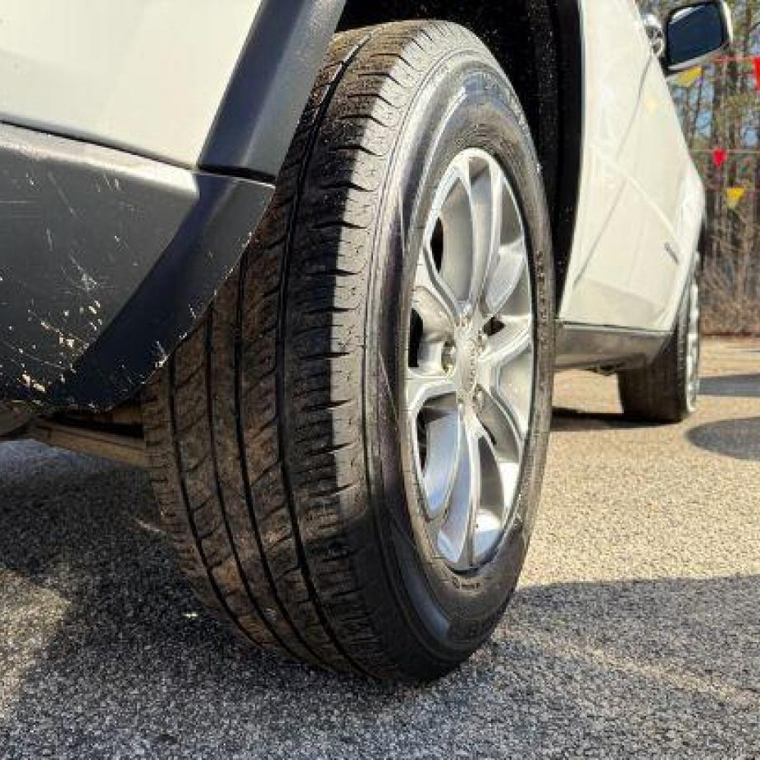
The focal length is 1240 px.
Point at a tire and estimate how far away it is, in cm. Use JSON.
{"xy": [342, 375], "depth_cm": 134.8}
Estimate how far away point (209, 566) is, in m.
1.45
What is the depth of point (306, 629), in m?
1.44
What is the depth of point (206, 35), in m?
1.22
